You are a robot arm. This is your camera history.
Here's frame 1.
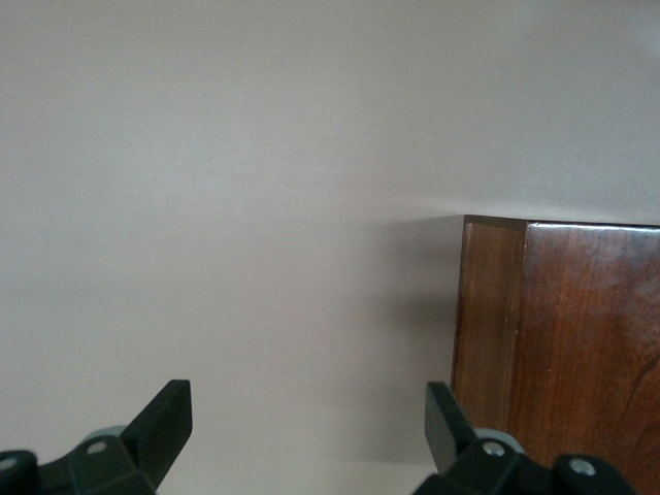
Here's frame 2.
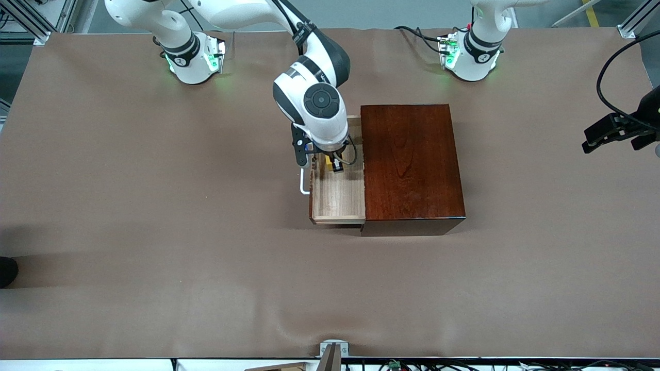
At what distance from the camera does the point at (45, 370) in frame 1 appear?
Approx. 0.651m.
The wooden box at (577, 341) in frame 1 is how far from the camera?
Approx. 0.401m.
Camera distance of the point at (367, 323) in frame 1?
Approx. 0.624m.
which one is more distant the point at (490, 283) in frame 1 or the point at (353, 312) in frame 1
The point at (353, 312) in frame 1.
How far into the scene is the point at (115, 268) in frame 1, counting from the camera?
Approx. 0.628m.
